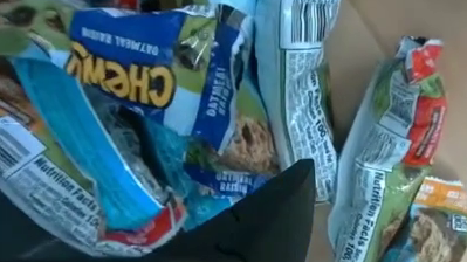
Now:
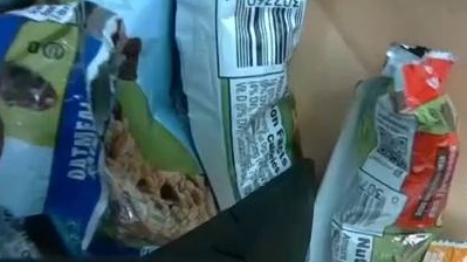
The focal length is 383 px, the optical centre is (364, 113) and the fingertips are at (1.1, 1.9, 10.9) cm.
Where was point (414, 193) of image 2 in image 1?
[415, 139]
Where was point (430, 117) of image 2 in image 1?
[429, 87]
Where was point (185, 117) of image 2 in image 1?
[255, 75]
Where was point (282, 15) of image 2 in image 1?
[323, 8]
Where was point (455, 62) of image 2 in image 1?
[444, 47]
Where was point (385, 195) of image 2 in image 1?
[396, 141]
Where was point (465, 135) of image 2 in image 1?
[454, 101]
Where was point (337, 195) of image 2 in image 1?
[360, 143]
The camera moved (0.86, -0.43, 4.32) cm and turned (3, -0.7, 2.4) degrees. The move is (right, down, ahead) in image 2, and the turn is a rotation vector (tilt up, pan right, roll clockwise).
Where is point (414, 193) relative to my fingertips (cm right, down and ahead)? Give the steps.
Match in image 1: (415, 139)
Lens distortion: small
With the camera's turn undone = (415, 139) rotated by (-3, 0.7, -2.4) degrees = (422, 157)
Shift in y = 157 − 193 = -36 px
Pixels from centre = 157 − 113 = 44 px
Depth = (focal length × move down − pixels from centre × move ahead) ÷ shift = (383 × (-0.43) − 44 × 4.32) ÷ (-36) = (-164.69 − 190.08) ÷ (-36) = -354.77 ÷ (-36) = 9.9 cm
Right of the camera = (x − centre x) × depth ÷ focal length = (414 − 364) × 9.9 ÷ 383 = 1.3 cm
Down from the camera = (y − centre y) × depth ÷ focal length = (193 − 113) × 9.9 ÷ 383 = 2.1 cm
Offset = (right, down, depth) − fingertips = (1.3, 2.1, 9.9) − (1.1, 1.9, 10.9) = (0.2, 0.2, -1.0) cm
Is that point where the fingertips would close? yes
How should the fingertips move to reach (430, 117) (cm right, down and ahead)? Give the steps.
Match in image 1: (429, 87)
Lens distortion: small
With the camera's turn undone = (429, 87) rotated by (-3, 0.7, -2.4) degrees = (433, 104)
Shift in y = 104 − 117 = -13 px
Pixels from centre = 104 − 113 = -9 px
Depth = (focal length × move down − pixels from centre × move ahead) ÷ shift = (383 × (-0.43) − (-9) × 4.32) ÷ (-13) = (-164.69 − (-38.88)) ÷ (-13) = -125.81 ÷ (-13) = 9.7 cm
Right of the camera = (x − centre x) × depth ÷ focal length = (430 − 364) × 9.7 ÷ 383 = 1.7 cm
Down from the camera = (y − centre y) × depth ÷ focal length = (117 − 113) × 9.7 ÷ 383 = 0.1 cm
Offset = (right, down, depth) − fingertips = (1.7, 0.1, 9.7) − (1.1, 1.9, 10.9) = (0.6, -1.8, -1.2) cm
Is that point where the fingertips would close? no
